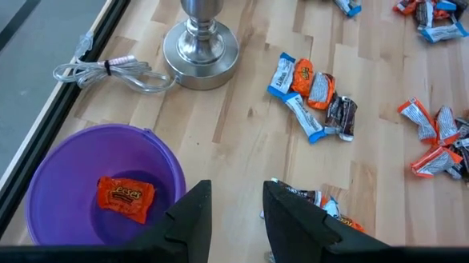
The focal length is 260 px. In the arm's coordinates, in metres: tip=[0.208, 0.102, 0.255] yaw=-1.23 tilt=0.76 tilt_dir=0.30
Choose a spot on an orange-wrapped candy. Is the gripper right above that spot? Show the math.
Orange-wrapped candy: pixel (125, 194)
Where the gripper would land: (216, 237)
Error right in the picture ≈ -0.124 m
Error up in the picture ≈ 0.052 m
Picture right, in the arm's axes = (cos(yaw), sin(yaw)) = (cos(-1.23), sin(-1.23)) = (0.334, -0.942)
Picture up, in the arm's axes = (-sin(yaw), cos(yaw)) = (0.942, 0.334)
Move = error right · picture right + error up · picture up = -0.124 · (0.334, -0.942) + 0.052 · (0.942, 0.334) = (0.008, 0.134) m
Goal = tip + move = (0.208, 0.102) + (0.008, 0.134) = (0.216, 0.236) m
Distance to move = √(0.008² + 0.134²) = 0.134 m
Lined up (within 0.02 m)? 0.134 ≥ 0.02, so no
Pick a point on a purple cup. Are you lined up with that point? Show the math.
Purple cup: pixel (118, 151)
Where the gripper would land: (216, 237)
Error right in the picture ≈ -0.126 m
Error up in the picture ≈ 0.098 m
Picture right, in the arm's axes = (cos(yaw), sin(yaw)) = (cos(-1.23), sin(-1.23)) = (0.334, -0.942)
Picture up, in the arm's axes = (-sin(yaw), cos(yaw)) = (0.942, 0.334)
Move = error right · picture right + error up · picture up = -0.126 · (0.334, -0.942) + 0.098 · (0.942, 0.334) = (0.050, 0.151) m
Goal = tip + move = (0.208, 0.102) + (0.050, 0.151) = (0.258, 0.253) m
Distance to move = √(0.050² + 0.151²) = 0.159 m
Lined up (within 0.02 m)? 0.159 ≥ 0.02, so no
